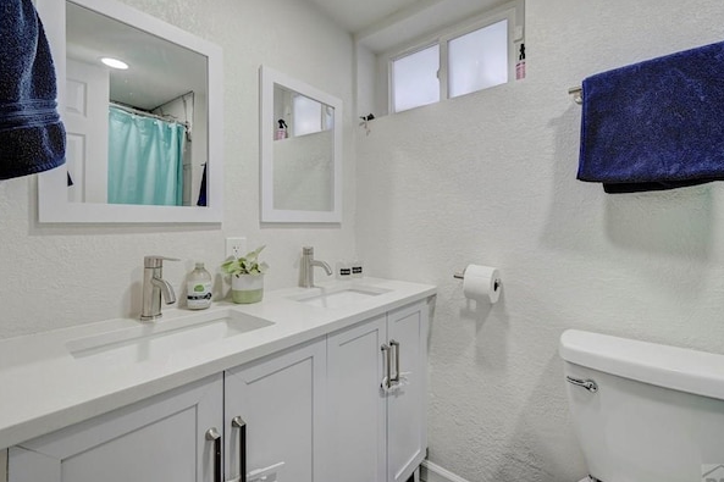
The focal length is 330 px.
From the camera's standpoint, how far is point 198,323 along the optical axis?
3.57ft

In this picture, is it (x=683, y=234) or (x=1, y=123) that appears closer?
(x=1, y=123)

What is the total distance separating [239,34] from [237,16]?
7 centimetres

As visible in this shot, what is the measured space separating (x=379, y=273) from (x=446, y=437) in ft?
2.76

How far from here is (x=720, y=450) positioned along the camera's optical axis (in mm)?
837

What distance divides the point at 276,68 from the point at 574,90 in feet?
3.93

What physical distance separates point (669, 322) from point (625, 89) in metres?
0.76

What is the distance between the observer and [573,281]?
48.5 inches

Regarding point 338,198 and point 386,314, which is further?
point 338,198

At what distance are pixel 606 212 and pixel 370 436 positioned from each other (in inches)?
46.0

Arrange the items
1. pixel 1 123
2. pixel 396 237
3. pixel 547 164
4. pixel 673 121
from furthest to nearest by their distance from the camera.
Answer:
pixel 396 237, pixel 547 164, pixel 673 121, pixel 1 123

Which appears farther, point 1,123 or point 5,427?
point 1,123

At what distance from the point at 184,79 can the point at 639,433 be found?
1.82 m

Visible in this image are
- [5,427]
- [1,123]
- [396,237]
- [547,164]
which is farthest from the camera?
[396,237]

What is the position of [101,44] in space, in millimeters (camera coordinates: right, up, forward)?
(-793, 600, 975)

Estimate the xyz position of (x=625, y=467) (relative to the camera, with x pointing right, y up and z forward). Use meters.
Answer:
(0.76, -0.65, 0.96)

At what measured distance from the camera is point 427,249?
1.61m

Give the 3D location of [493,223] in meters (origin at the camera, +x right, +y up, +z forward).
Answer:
(0.57, 0.08, 1.41)

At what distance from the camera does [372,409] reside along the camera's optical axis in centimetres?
122

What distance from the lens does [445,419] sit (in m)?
1.56

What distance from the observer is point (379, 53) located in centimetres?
198

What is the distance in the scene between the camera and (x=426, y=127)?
160 cm

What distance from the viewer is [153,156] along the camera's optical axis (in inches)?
42.9
